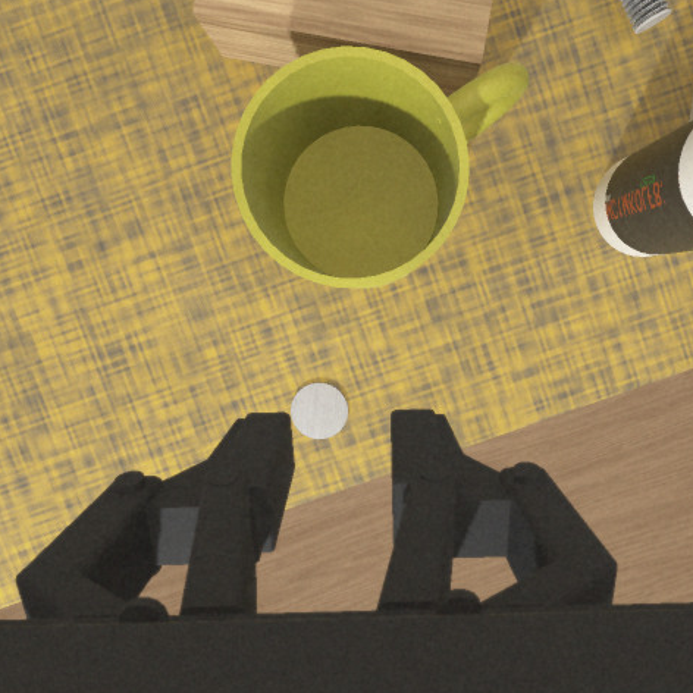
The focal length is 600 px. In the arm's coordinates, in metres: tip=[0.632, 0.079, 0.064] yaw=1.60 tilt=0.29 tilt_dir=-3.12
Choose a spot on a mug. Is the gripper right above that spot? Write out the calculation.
Mug: at (360, 162)
Where the gripper would land: (366, 358)
Error right in the picture: about -0.001 m
Error up in the picture: about 0.086 m
Picture right, in the arm's axes = (cos(yaw), sin(yaw)) = (cos(1.60), sin(1.60)) = (-0.029, 1.000)
Picture up, in the arm's axes = (-sin(yaw), cos(yaw)) = (-1.000, -0.029)
Move = error right * picture right + error up * picture up = -0.001 * (-0.029, 1.000) + 0.086 * (-1.000, -0.029) = (-0.086, -0.003) m
Goal = tip + move = (0.632, 0.079) + (-0.086, -0.003) = (0.546, 0.076) m
Length of the move = sqrt((-0.086)^2 + (-0.003)^2) = 0.086 m
Lined up (within 0.02 m)? 0.086 >= 0.02, so no
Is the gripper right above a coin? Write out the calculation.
Coin: at (319, 410)
Where the gripper would land: (366, 358)
Error right in the picture: about -0.022 m
Error up in the picture: about -0.022 m
Picture right, in the arm's axes = (cos(yaw), sin(yaw)) = (cos(1.60), sin(1.60)) = (-0.029, 1.000)
Picture up, in the arm's axes = (-sin(yaw), cos(yaw)) = (-1.000, -0.029)
Move = error right * picture right + error up * picture up = -0.022 * (-0.029, 1.000) + (-0.022) * (-1.000, -0.029) = (0.023, -0.021) m
Goal = tip + move = (0.632, 0.079) + (0.023, -0.021) = (0.655, 0.058) m
Length of the move = sqrt(0.023^2 + (-0.021)^2) = 0.031 m
Lined up (within 0.02 m)? 0.031 >= 0.02, so no
